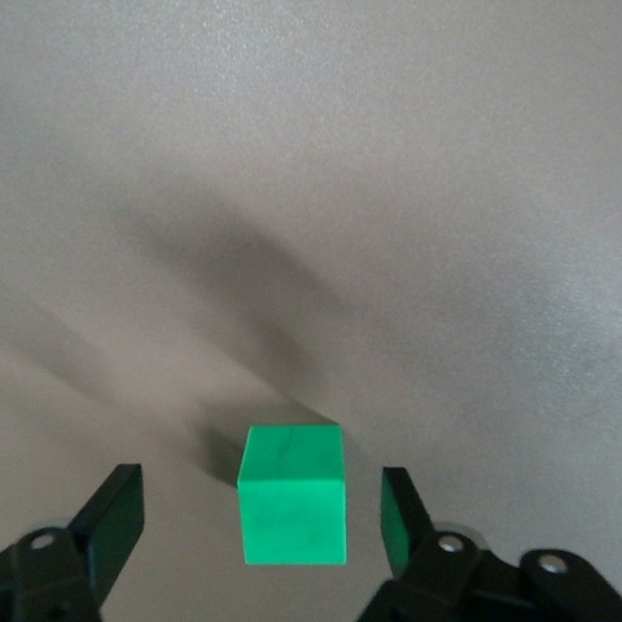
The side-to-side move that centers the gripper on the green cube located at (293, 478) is 0.01m right.
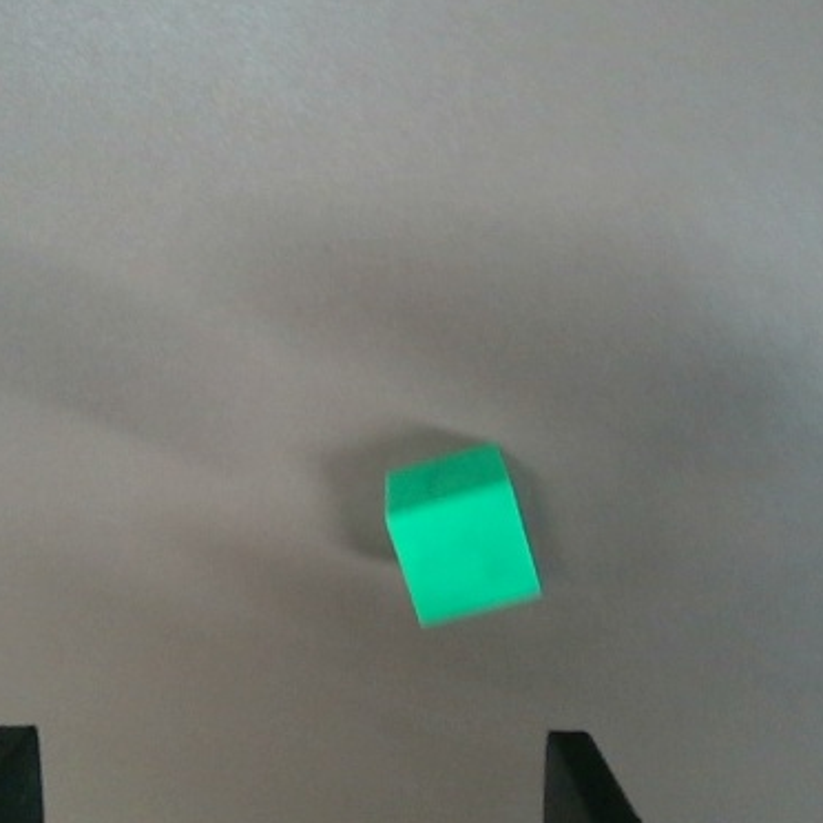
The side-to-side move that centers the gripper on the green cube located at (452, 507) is 0.04m right.
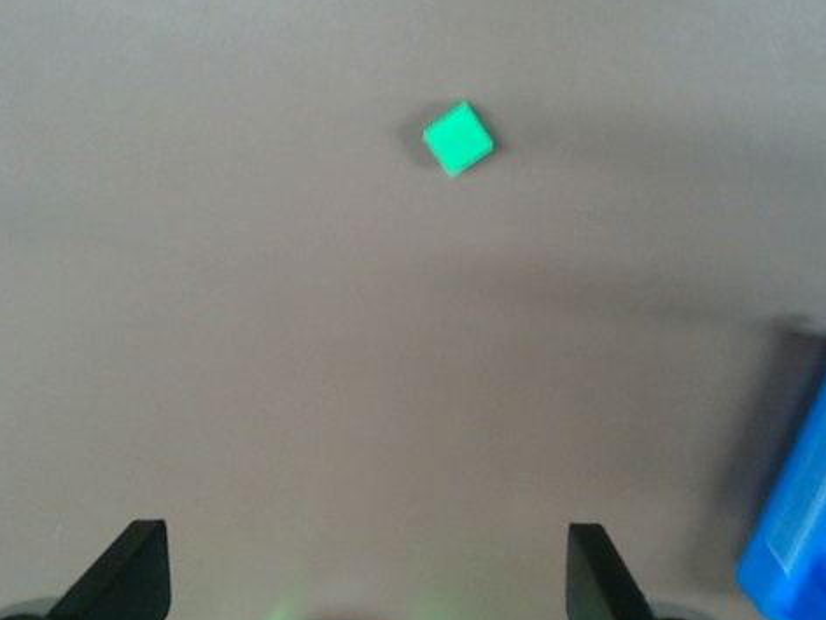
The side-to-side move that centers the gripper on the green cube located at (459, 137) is 0.04m right.
